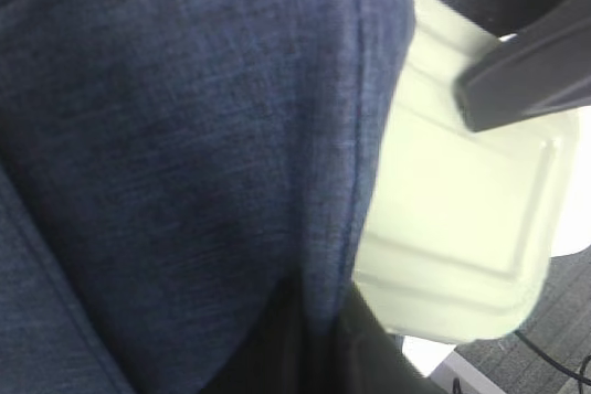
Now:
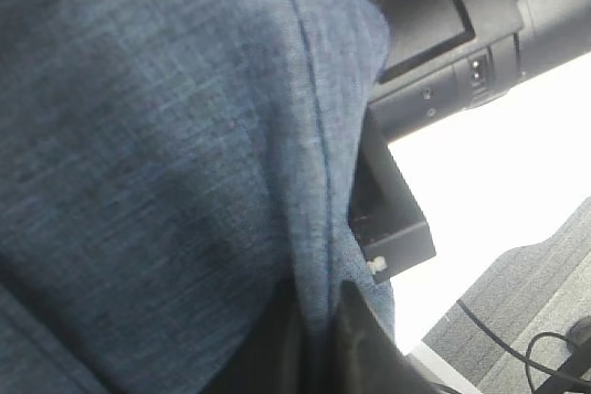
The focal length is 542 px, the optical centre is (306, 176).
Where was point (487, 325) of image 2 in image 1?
[547, 353]
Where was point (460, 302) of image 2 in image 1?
[516, 332]
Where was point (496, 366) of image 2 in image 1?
out of view
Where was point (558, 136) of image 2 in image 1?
out of view
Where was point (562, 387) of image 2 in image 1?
out of view
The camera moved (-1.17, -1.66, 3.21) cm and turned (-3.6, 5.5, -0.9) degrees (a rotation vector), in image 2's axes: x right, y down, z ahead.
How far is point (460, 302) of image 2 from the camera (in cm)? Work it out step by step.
In image 1: (516, 332)
Lens distortion: small
Corrected for the turn = (516, 332) rotated by (3.6, -5.5, 0.9) degrees = (453, 294)
Shift in y = 294 - 302 = -8 px, too small to triangulate
Estimated depth: about 127.3 cm
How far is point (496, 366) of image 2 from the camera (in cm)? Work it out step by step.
In image 1: out of view, so can't triangulate
Estimated depth: about 133.2 cm
